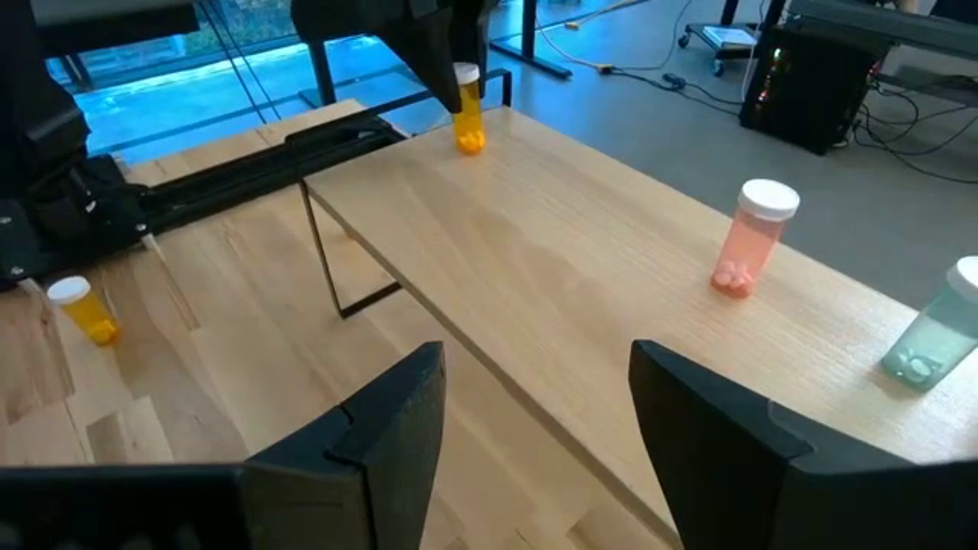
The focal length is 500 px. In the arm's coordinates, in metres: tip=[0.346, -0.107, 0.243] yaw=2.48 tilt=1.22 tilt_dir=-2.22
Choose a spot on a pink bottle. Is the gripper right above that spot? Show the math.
Pink bottle: at (752, 237)
Spot straight below the gripper: below the picture
Gap right in the picture ≈ 0.116 m
Gap up in the picture ≈ 0.134 m
Picture right, in the arm's axes = (cos(yaw), sin(yaw)) = (cos(2.48), sin(2.48)) = (-0.789, 0.614)
Picture up, in the arm's axes = (-sin(yaw), cos(yaw)) = (-0.614, -0.789)
Move = gap right × picture right + gap up × picture up = 0.116 × (-0.789, 0.614) + 0.134 × (-0.614, -0.789) = (-0.174, -0.035) m
Goal = tip + move = (0.346, -0.107) + (-0.174, -0.035) = (0.172, -0.142) m
Length of the move = √((-0.174)² + (-0.035)²) = 0.177 m
Lined up (within 0.02 m)? 0.177 ≥ 0.02, so no
